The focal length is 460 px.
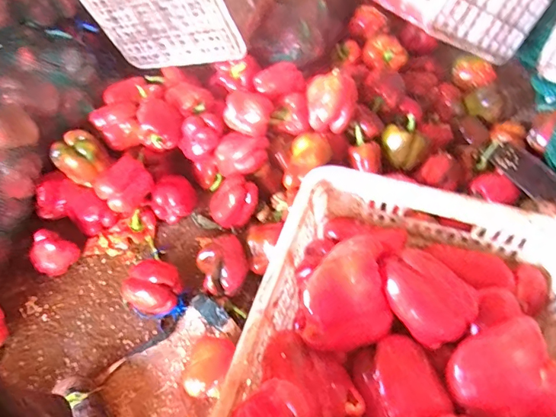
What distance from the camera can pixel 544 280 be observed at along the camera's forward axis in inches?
23.73

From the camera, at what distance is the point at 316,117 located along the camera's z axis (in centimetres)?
97.3

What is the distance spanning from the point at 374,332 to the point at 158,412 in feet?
1.392

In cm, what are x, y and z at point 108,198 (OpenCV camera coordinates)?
(-33.7, -2.0, 91.8)

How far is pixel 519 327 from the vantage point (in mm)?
509

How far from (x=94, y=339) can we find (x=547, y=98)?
44.43 inches

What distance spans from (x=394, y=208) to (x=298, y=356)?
24.0 centimetres

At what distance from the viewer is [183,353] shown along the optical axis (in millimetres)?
822

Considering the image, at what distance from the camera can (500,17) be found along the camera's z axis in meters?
1.059

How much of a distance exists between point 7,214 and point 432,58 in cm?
109.0

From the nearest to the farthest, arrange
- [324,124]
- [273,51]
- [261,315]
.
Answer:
[261,315] → [324,124] → [273,51]

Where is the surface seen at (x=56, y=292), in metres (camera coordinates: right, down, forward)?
(-0.432, 0.164, 0.901)

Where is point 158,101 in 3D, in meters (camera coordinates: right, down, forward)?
(-0.261, -0.234, 1.009)

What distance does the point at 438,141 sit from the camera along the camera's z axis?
1.107m

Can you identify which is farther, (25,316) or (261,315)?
(25,316)

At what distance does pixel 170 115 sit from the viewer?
1.014 metres

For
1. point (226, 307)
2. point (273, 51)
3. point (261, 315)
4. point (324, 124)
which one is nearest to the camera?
point (261, 315)

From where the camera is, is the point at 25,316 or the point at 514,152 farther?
the point at 514,152

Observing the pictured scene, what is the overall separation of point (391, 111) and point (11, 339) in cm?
92.3

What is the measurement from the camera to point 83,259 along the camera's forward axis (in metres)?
0.934

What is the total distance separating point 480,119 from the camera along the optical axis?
113.2cm

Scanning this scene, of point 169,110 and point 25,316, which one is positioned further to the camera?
point 169,110
